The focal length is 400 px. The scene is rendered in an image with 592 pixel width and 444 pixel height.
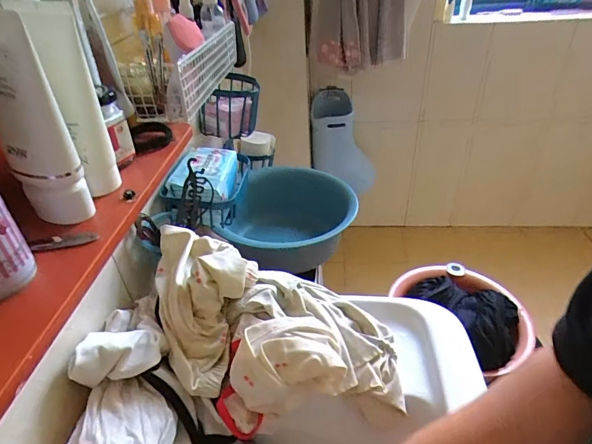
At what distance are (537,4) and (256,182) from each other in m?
1.246

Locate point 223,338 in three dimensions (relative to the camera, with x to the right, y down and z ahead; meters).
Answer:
(-0.087, 0.140, 0.479)

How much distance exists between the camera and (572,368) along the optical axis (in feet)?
1.061

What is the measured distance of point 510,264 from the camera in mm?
1961

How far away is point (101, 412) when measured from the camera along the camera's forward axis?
1.331ft

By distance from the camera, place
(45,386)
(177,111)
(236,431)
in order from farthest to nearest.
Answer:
1. (177,111)
2. (236,431)
3. (45,386)

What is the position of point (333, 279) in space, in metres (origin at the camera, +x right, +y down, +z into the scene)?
(0.190, 0.287, 1.987)

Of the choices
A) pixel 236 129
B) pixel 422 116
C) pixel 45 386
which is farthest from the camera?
pixel 422 116

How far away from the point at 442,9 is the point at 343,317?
46.59 inches

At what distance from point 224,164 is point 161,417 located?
41.0 centimetres

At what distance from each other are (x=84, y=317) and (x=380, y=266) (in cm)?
169.9

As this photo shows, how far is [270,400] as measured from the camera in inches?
17.79

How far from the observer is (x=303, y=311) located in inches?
19.84

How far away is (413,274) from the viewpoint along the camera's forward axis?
3.335 feet

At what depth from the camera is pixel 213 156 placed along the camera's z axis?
0.702 m

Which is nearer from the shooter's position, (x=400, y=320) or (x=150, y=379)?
(x=150, y=379)

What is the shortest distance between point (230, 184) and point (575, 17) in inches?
55.77

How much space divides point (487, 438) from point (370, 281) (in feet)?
5.579

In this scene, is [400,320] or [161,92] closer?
[161,92]

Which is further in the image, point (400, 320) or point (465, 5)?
point (465, 5)

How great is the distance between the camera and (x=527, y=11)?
55.28 inches

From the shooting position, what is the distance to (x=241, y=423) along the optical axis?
1.455ft

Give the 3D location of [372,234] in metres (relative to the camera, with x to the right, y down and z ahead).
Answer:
(0.387, 0.062, 2.016)
